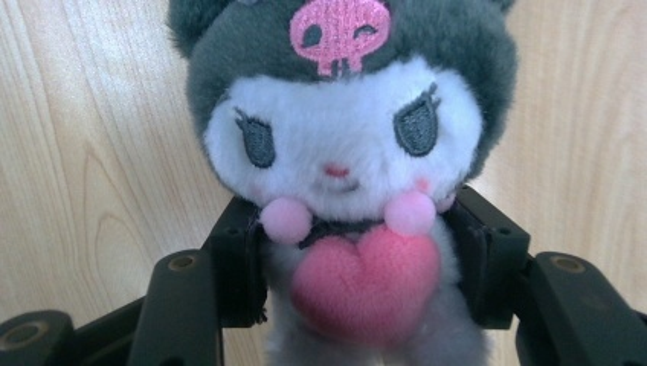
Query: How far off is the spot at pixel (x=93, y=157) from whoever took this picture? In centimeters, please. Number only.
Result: 14.5
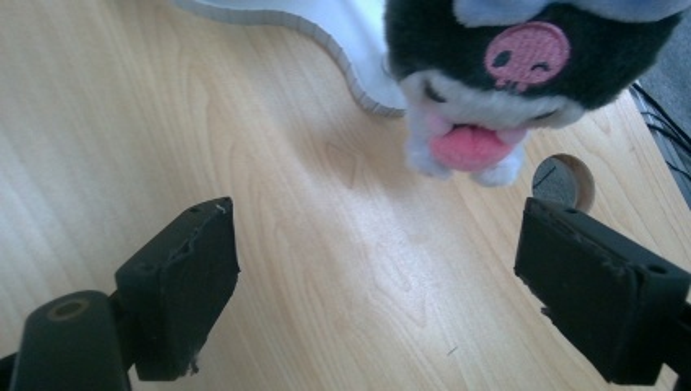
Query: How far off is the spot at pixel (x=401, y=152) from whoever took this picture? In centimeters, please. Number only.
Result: 22.7
